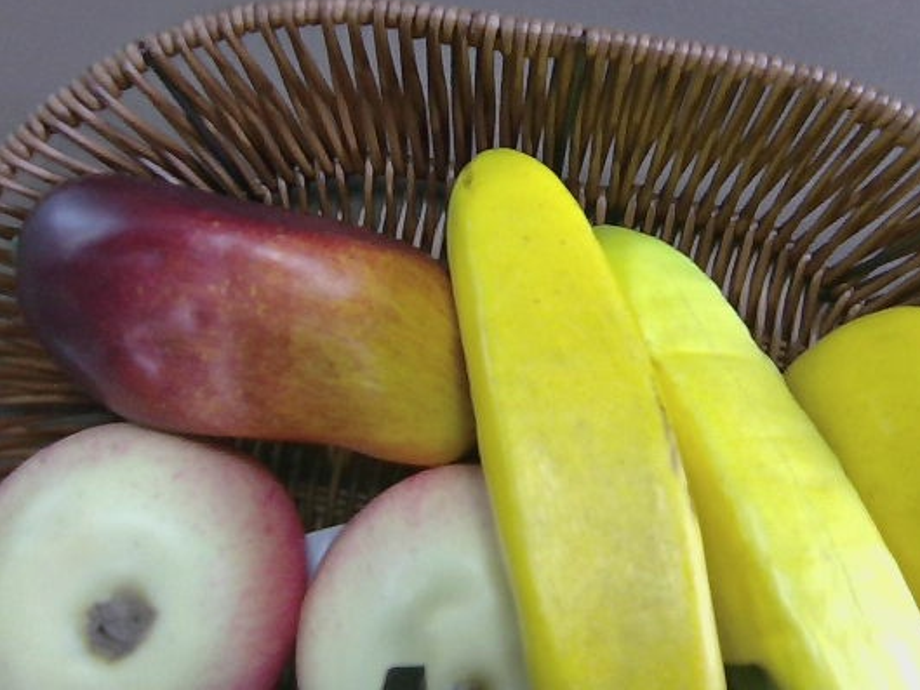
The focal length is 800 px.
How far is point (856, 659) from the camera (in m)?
0.138
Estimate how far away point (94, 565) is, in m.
0.168
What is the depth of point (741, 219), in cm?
22.6
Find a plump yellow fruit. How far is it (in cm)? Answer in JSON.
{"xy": [581, 464], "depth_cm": 14.6}
